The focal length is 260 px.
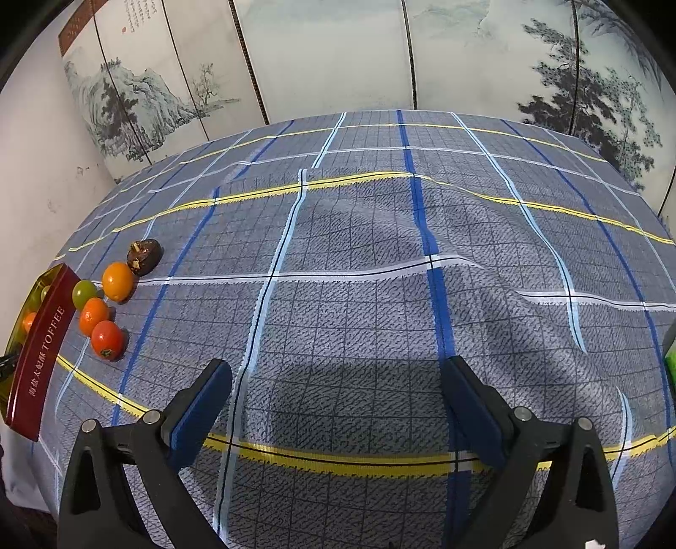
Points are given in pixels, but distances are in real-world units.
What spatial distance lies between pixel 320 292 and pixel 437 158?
21.1 cm

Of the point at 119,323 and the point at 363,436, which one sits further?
the point at 119,323

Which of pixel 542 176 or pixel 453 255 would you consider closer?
pixel 453 255

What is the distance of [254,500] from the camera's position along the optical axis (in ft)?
0.279

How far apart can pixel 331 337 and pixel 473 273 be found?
8.2 cm

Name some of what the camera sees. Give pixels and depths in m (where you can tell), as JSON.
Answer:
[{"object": "loose fruits", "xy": [93, 318]}, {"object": "grey-blue plaid cloth", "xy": [359, 296], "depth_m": 0.147}]

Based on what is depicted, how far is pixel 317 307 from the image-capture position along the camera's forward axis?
0.486 ft

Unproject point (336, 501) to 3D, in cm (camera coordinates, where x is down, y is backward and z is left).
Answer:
(9.1, -8.2, 0.0)

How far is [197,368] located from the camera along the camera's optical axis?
5.28 inches

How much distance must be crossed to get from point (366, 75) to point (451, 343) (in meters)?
0.791

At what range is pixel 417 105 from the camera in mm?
615

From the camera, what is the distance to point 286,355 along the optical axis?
13.2cm

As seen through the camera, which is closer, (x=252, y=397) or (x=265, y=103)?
(x=252, y=397)

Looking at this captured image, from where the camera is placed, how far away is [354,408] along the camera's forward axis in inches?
4.27

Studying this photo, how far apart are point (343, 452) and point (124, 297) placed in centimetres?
22.6

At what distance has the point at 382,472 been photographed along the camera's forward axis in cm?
8.7

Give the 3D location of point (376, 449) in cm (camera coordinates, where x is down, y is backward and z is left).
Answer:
(7.0, -9.4, -1.7)

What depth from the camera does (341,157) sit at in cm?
27.6
